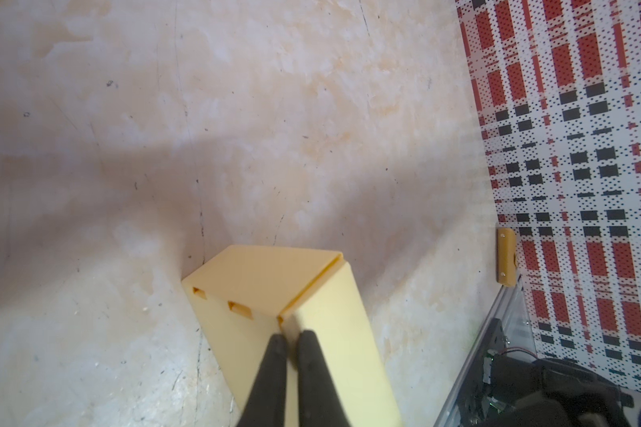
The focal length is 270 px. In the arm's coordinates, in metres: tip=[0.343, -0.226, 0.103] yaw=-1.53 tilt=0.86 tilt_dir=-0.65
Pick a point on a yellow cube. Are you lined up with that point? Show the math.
Yellow cube: pixel (260, 291)
Where the gripper would land if it went straight down: (244, 327)
Gap right in the picture ~ 0.001 m
Gap up in the picture ~ 0.016 m
Picture right, in the arm's axes = (cos(yaw), sin(yaw)) = (cos(-1.53), sin(-1.53)) = (0.041, -0.999)
Picture up, in the arm's axes = (-sin(yaw), cos(yaw)) = (0.999, 0.041)
Move = gap right * picture right + gap up * picture up = 0.001 * (0.041, -0.999) + 0.016 * (0.999, 0.041) = (0.016, 0.000) m
Goal = tip + move = (0.343, -0.226) + (0.016, 0.000) = (0.359, -0.226) m
Length of the move = sqrt(0.016**2 + 0.000**2) = 0.016 m
Lined up (within 0.02 m)? 0.016 < 0.02, so yes
